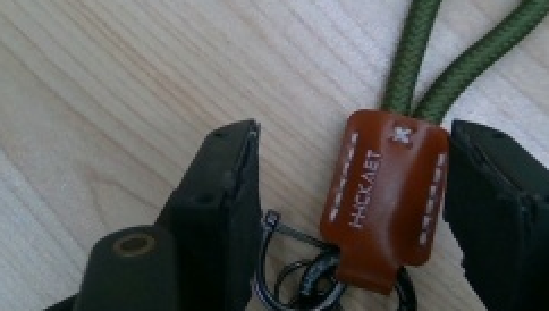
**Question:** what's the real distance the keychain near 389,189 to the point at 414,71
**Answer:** 3.0 cm.

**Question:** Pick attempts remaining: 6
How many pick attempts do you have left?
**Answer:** I have 6 pick attempts left.

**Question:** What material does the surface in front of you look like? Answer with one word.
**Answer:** Wood

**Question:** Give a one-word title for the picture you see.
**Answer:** Keychain

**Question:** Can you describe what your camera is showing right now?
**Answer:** A brown leather tag with white stitching, a green braided cord and metal rings lies between two dark gripper jaws on a light wood-grain surface.

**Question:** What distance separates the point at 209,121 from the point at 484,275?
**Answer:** 7.6 cm.

